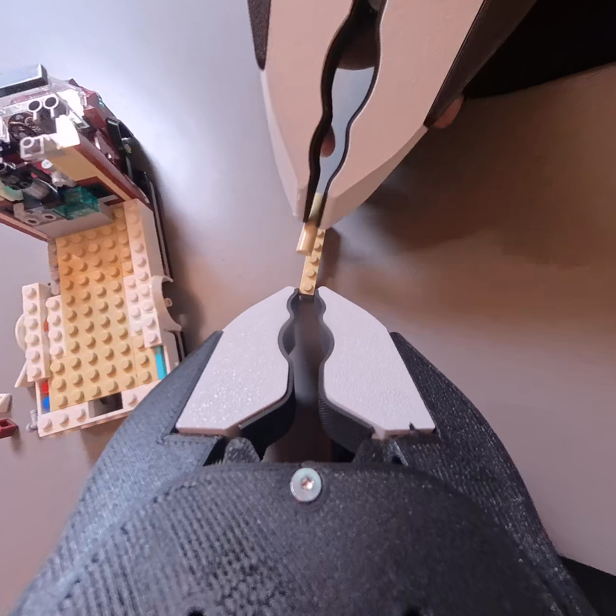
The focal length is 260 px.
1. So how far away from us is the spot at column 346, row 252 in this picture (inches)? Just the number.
6.0
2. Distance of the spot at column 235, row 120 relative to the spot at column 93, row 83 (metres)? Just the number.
0.109
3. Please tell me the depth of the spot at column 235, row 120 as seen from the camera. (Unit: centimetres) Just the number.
17.3
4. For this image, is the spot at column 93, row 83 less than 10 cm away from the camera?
No.
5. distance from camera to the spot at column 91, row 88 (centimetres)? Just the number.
18.2
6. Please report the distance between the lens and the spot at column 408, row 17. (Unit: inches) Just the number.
3.1
